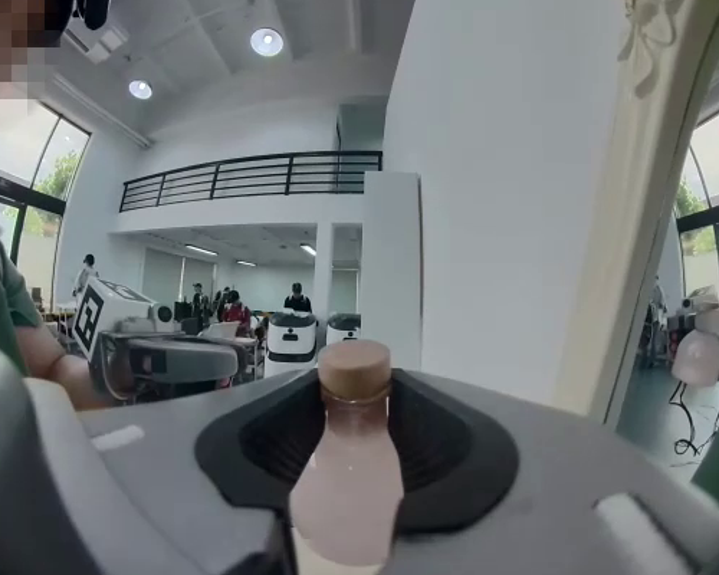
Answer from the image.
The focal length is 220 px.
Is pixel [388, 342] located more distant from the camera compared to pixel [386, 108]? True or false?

false

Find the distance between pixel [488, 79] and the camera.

0.26 m, roughly.

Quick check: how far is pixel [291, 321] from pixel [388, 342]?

Best guess: 1.56 m.

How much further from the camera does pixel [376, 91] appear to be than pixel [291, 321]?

Around 0.72 m, I think.

